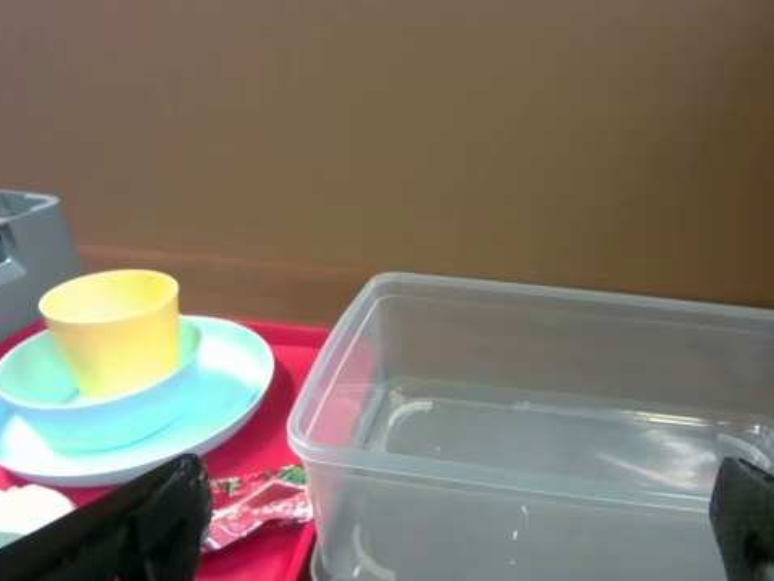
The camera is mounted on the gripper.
Would the red tray seen at (270,555) get closer to the centre if the camera's view shifted left?
Answer: yes
To push the pale blue bowl seen at (81,425) off the nearer of the photo's left and right edges, which side of it do I poke, left or right?
Answer: right
Looking at this photo directly, which side of the picture is the red tray seen at (270,555) on, left or right?
Answer: left
